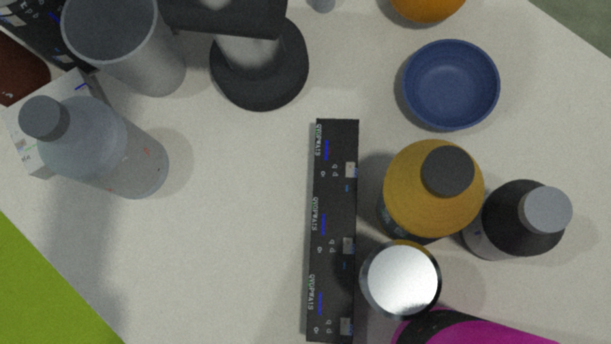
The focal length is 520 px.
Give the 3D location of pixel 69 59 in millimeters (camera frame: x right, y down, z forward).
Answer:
(-228, -109, 498)

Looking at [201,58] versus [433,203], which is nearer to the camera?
[433,203]

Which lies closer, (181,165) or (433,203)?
(433,203)

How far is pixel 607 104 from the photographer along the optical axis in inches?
19.06

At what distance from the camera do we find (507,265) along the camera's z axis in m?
0.46

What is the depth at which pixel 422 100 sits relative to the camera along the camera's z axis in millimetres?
496

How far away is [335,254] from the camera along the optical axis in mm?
443

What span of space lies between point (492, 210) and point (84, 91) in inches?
15.28

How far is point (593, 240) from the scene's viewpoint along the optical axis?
461mm

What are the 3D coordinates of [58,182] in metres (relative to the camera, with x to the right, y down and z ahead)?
(-0.247, 0.011, 0.517)

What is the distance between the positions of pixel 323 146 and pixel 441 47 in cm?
15.0

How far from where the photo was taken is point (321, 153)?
46.2cm

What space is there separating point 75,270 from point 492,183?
1.328ft

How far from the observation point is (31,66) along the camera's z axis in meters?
0.50

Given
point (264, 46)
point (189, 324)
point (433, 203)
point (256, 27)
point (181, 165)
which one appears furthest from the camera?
point (181, 165)

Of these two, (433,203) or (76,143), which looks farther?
(76,143)

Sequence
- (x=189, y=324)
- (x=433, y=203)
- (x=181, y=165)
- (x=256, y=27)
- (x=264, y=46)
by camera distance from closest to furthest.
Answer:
(x=433, y=203) → (x=256, y=27) → (x=264, y=46) → (x=189, y=324) → (x=181, y=165)

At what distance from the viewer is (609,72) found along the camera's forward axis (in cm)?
49.0

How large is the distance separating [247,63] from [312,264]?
18.1cm

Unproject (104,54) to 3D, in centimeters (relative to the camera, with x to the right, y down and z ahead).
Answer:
(-18.7, -10.9, 48.0)

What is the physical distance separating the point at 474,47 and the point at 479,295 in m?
0.23

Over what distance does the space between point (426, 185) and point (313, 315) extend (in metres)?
0.18

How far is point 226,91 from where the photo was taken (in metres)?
0.48
